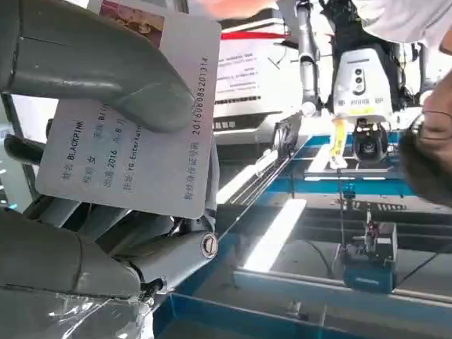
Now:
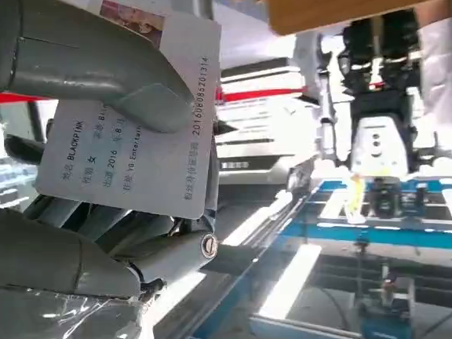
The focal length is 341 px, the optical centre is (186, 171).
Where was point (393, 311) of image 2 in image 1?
[376, 257]
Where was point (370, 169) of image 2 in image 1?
[353, 109]
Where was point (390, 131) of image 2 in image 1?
[374, 65]
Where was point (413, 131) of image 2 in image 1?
[398, 63]
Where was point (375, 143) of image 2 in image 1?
[358, 79]
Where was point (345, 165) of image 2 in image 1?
[327, 108]
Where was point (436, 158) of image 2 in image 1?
[423, 93]
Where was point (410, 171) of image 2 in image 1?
[395, 109]
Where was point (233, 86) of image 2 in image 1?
hidden
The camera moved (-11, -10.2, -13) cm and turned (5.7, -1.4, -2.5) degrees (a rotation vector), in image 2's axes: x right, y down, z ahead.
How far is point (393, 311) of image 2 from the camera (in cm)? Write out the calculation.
Match in image 1: (376, 257)
Lens distortion: small
Corrected for the turn = (376, 257) rotated by (-5.7, 1.4, 2.5) degrees = (389, 305)
Shift in y = 305 − 311 = -6 px, too small to triangulate
Depth by eye ≈ 200.4 cm
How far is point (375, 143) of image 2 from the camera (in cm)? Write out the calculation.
Match in image 1: (358, 79)
Lens distortion: small
Corrected for the turn = (358, 79) rotated by (-5.7, 1.4, 2.5) degrees = (368, 121)
Shift in y = 121 − 143 = -22 px
Pixels from centre = 121 − 171 = -50 px
Depth = (focal length × move down − pixels from centre × move ahead) / shift = (341 × (-10.2) − (-50) × (-13)) / (-22) = (-3478.2 − 650) / (-22) = -4128.2 / (-22) = 187.6 cm
